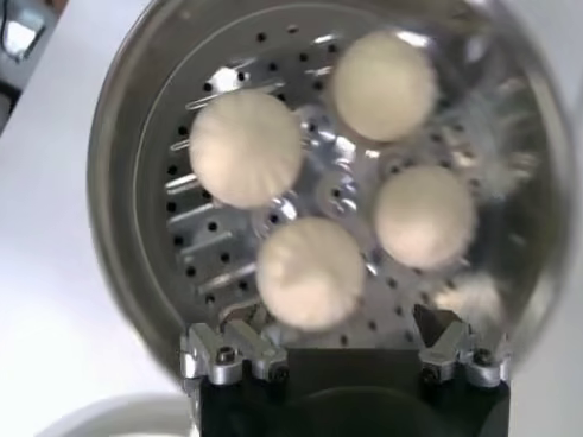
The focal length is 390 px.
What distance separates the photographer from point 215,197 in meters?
0.249

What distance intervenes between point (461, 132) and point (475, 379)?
213mm

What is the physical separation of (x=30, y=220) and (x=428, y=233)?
1.232 ft

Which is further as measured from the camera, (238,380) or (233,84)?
(233,84)

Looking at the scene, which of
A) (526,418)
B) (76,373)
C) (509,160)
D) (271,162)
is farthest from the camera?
(526,418)

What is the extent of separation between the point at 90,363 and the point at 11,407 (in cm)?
7.7

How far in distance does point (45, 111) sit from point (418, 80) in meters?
0.362

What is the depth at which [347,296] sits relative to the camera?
240 millimetres

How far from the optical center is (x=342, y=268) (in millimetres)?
240

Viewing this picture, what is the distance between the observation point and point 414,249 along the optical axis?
0.860 ft

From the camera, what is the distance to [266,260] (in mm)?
245

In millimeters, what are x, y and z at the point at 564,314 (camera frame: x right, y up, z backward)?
(353, -124, -472)

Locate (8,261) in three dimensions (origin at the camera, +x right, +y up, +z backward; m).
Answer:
(-0.272, -0.042, -0.395)

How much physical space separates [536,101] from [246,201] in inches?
7.93

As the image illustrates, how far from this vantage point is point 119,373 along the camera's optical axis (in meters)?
0.404

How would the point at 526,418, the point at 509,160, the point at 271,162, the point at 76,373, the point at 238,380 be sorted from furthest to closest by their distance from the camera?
the point at 526,418
the point at 76,373
the point at 509,160
the point at 271,162
the point at 238,380

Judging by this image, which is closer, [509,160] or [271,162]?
[271,162]

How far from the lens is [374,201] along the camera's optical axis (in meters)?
0.289

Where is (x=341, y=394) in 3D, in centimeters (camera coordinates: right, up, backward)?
(1.8, -6.2, -13.4)

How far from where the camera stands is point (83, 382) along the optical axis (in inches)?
15.74

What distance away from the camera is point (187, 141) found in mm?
276

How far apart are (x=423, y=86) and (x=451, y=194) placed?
7.5 cm

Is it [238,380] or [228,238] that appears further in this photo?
[228,238]
